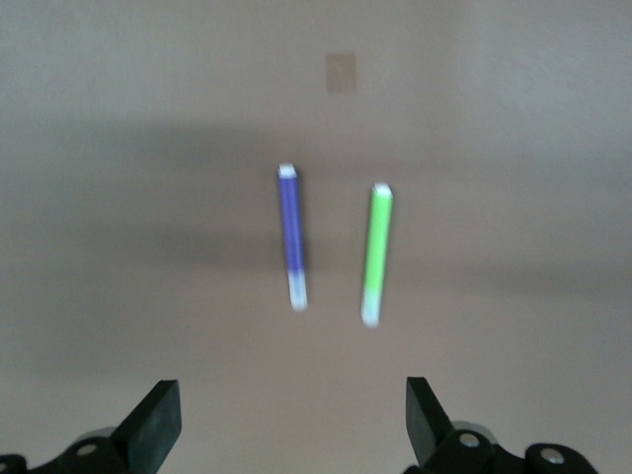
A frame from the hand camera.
(1) From the camera, how far is the purple pen at column 292, row 237, in inches? Leave out the unit.
Solution: 13.6
(2) Point to a green pen, then give the depth in inches.
Solution: column 375, row 254, 13.7 inches
(3) Need depth of the spot at pixel column 388, row 79 from the camera. Give it in inches. Leave out the unit.
Solution: 12.0
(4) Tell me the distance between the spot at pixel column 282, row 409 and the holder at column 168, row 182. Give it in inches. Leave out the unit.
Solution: Holder not visible
